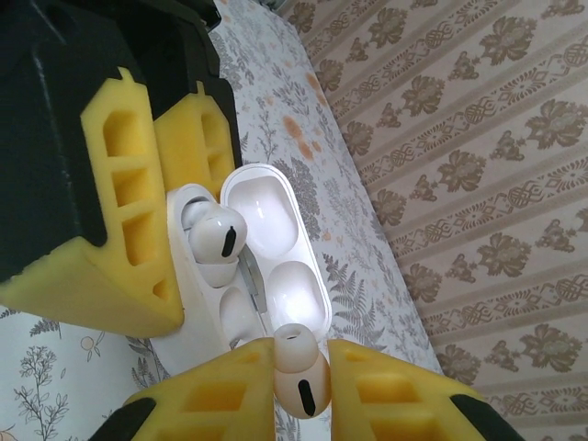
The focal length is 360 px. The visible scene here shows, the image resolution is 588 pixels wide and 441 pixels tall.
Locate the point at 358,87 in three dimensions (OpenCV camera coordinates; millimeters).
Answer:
(114, -244, 659)

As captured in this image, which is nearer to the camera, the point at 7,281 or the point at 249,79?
the point at 7,281

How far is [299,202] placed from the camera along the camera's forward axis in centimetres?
48.4

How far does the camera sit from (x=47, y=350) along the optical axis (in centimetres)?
21.9

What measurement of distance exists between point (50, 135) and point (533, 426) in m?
0.684

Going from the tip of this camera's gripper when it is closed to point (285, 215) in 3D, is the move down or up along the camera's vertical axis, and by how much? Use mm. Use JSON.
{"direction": "up", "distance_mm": 37}

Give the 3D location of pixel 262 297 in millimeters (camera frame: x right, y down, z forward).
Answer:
(-10, 23, 109)

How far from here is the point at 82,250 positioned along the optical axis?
67 mm

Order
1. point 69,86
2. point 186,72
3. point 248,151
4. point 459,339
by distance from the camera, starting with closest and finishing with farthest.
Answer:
point 69,86 → point 186,72 → point 248,151 → point 459,339

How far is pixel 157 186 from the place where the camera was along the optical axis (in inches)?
3.37

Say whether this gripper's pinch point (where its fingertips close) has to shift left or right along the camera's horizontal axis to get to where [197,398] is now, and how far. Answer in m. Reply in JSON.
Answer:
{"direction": "left", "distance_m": 0.021}

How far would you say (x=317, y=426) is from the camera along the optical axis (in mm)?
347

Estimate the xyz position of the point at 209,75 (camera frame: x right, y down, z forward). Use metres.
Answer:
(-0.026, -0.044, 0.108)

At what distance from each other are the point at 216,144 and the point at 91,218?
5.3cm

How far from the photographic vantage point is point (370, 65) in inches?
25.32

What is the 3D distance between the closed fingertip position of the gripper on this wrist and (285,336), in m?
0.009

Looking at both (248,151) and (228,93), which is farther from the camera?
(248,151)

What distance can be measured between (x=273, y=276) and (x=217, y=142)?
0.149 ft

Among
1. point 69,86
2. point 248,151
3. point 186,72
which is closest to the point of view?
point 69,86

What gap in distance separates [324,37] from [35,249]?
2.402ft

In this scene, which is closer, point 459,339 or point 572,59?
point 572,59

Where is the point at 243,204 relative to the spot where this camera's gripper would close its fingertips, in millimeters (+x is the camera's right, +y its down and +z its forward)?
(-17, -40, 13)

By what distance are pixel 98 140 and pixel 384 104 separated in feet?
2.044

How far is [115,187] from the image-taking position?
7.7 cm

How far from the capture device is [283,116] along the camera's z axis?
21.64 inches

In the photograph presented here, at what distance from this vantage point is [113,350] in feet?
0.807

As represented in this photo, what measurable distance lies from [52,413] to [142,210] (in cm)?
20.4
